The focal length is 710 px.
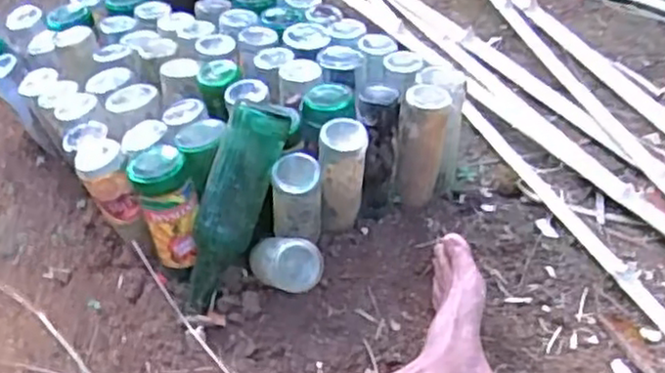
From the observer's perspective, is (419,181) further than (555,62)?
No

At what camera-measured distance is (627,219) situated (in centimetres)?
102.3

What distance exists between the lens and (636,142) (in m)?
1.151

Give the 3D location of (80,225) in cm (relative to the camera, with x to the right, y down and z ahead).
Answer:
(-36.8, 5.6, 103.9)

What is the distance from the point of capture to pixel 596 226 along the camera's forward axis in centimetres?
101.4

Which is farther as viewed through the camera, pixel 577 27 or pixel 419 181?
pixel 577 27

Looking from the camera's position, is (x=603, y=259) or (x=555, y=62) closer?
(x=603, y=259)

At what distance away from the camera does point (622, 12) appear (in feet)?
4.760

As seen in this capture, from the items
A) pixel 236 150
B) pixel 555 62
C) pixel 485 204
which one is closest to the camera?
pixel 236 150

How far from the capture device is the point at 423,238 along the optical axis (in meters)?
0.978

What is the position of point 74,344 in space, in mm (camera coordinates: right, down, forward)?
(-335, 205, 926)

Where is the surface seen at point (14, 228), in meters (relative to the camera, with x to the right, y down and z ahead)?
(-0.496, 0.066, 1.109)

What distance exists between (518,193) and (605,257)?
158 millimetres

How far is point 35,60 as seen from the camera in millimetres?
1117

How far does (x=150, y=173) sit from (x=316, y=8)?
0.449 meters

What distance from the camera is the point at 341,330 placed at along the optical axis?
0.876 m

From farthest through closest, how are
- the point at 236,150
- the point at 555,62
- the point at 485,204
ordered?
the point at 555,62 > the point at 485,204 > the point at 236,150

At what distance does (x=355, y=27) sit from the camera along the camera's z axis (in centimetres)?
108.1

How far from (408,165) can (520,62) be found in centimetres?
50.0

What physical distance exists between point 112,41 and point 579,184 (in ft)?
2.489

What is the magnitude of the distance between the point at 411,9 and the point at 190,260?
828 mm

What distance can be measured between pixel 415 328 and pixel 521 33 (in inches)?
29.74

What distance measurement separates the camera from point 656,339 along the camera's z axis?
867 mm
